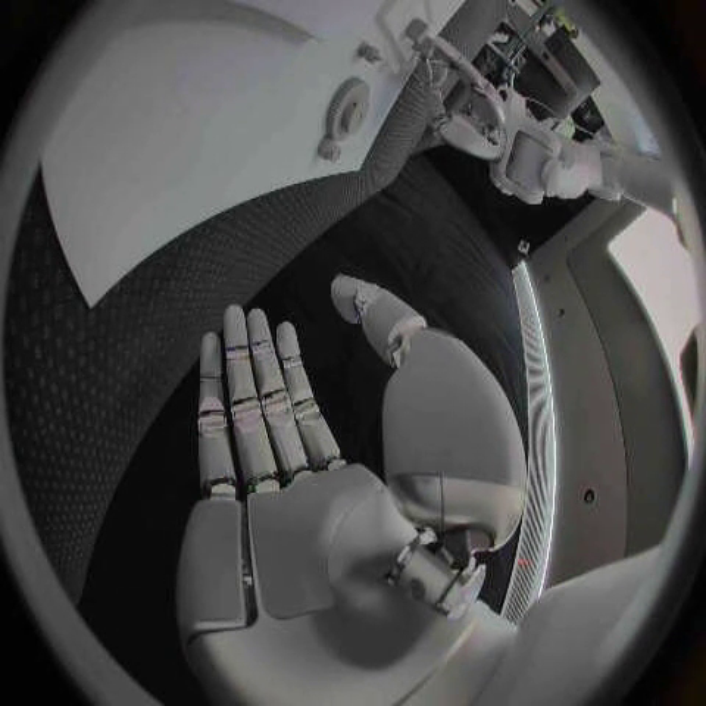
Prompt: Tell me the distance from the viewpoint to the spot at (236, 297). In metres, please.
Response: 0.230 metres

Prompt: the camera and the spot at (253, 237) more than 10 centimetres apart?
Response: yes

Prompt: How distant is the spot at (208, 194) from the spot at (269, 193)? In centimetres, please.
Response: 7.8 centimetres

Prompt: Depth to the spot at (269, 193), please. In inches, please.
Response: 6.5 inches

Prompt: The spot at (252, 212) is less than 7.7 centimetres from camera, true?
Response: no

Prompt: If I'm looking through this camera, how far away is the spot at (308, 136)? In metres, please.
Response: 0.143 metres

